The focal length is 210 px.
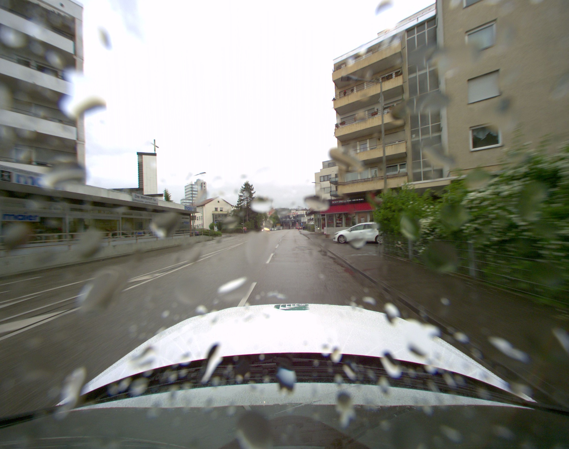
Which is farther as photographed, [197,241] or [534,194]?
[197,241]

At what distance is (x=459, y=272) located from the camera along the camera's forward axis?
5.58 meters

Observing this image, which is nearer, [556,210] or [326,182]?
[556,210]

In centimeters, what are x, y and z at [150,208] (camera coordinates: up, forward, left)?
(131, 1948, 1259)

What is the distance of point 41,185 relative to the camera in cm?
988

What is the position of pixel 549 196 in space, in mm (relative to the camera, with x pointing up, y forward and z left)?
(415, 3404, -4169)

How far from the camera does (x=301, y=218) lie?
7755 centimetres

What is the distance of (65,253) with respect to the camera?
10.6 metres

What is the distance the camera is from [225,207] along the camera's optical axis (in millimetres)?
70941

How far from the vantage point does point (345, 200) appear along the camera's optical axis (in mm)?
20222

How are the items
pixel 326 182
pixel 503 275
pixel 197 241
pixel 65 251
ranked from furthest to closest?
pixel 326 182, pixel 197 241, pixel 65 251, pixel 503 275

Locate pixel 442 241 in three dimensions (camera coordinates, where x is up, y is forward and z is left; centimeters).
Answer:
(-53, 626, -453)

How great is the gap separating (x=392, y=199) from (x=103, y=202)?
18021 millimetres

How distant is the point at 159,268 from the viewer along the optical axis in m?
8.16

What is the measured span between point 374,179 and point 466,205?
572 inches

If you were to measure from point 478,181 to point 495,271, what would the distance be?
2358 mm

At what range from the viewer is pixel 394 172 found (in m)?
22.0

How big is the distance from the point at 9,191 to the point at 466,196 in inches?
686

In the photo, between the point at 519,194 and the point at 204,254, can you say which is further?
the point at 204,254

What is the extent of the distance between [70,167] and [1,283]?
8.92 meters

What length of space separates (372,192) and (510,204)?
53.8 feet

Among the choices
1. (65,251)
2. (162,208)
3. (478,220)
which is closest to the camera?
(478,220)

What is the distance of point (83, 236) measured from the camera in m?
14.2
